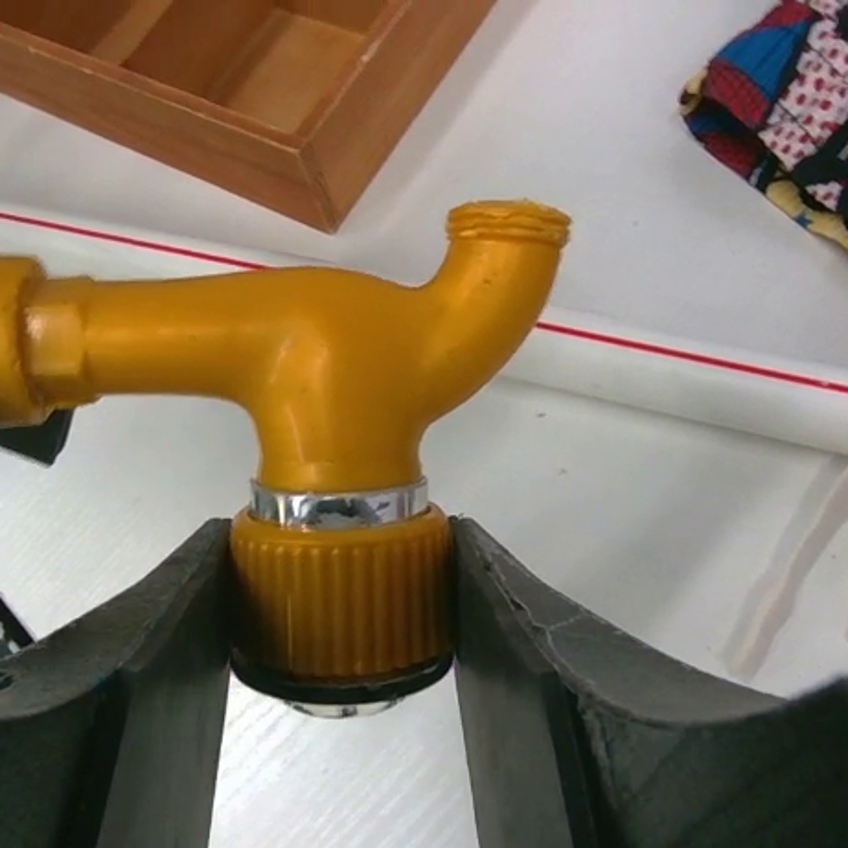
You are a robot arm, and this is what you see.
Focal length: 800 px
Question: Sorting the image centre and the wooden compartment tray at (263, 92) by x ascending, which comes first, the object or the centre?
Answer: The object.

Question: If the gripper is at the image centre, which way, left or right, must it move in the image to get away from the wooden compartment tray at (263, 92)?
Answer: Right.

